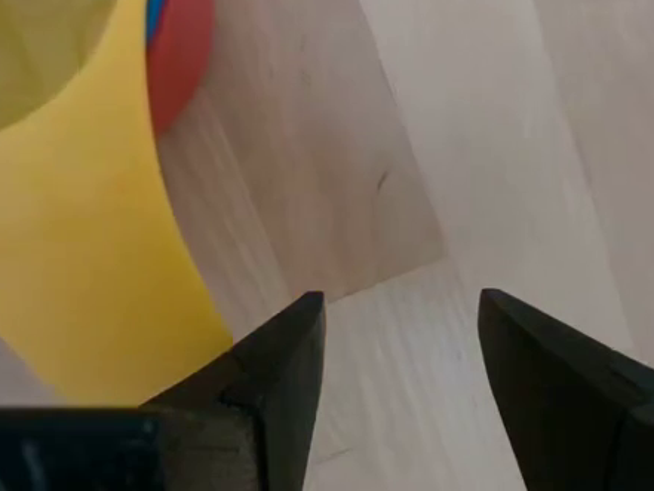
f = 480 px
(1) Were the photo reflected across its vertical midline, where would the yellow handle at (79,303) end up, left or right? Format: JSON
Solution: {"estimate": "right"}
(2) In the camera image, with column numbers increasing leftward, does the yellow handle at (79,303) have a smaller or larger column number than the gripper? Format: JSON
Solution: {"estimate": "larger"}
